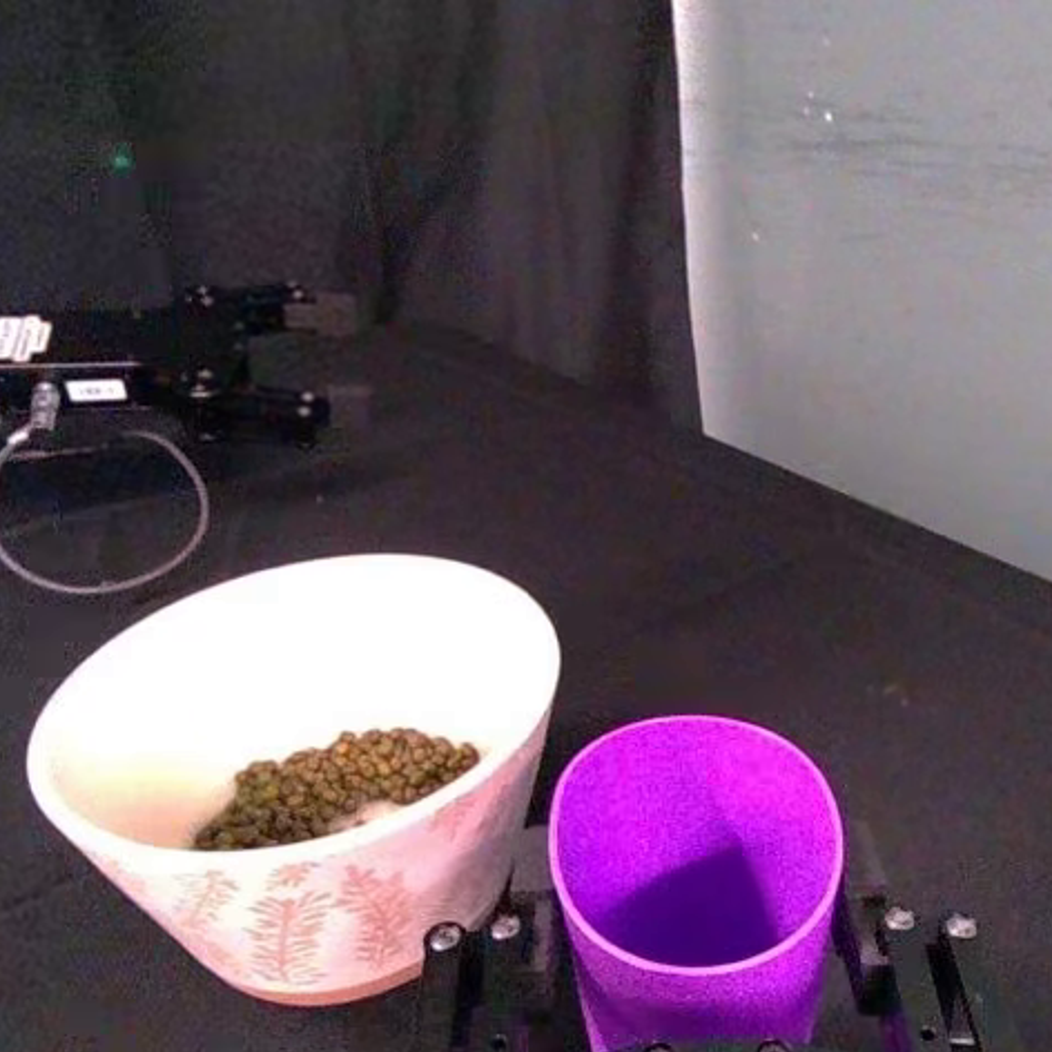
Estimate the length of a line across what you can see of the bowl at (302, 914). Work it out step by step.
True size ~ 12.8 cm
Opposite edges: (153, 920), (496, 576)
Apparent size = sqrt((496 - 153)**2 + (920 - 576)**2) = 486 px
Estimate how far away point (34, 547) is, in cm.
46.0
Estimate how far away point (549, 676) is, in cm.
23.1
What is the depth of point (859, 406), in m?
0.84
